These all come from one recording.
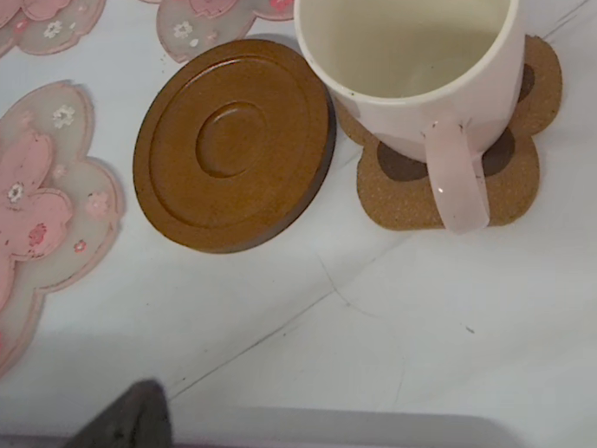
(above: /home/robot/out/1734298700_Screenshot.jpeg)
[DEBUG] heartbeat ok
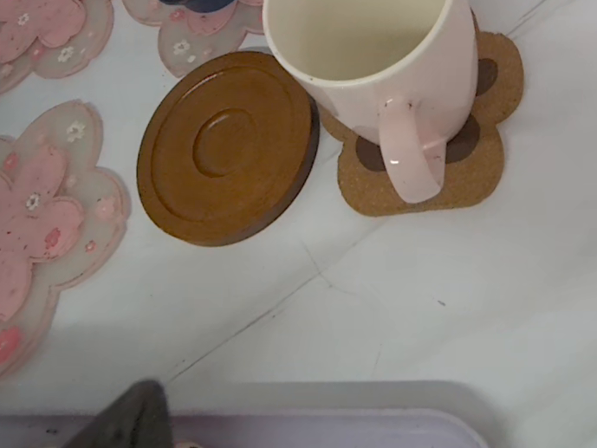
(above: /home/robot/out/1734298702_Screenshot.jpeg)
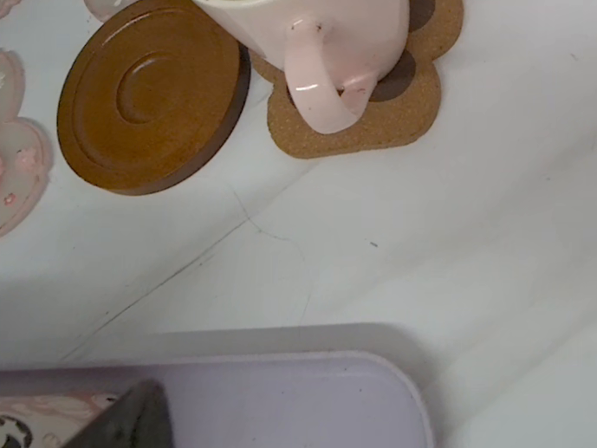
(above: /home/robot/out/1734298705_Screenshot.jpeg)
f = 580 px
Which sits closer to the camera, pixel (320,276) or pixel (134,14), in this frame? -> pixel (320,276)
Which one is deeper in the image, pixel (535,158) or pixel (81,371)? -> pixel (81,371)
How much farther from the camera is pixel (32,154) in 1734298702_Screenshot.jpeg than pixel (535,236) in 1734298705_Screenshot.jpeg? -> 18.7 cm
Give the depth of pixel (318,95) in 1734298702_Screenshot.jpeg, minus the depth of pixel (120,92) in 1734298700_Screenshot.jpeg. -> -14.7 cm
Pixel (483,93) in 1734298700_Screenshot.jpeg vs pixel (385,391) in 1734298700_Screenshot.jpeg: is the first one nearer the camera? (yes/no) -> yes
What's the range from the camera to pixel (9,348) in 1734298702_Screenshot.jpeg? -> about 38.7 cm
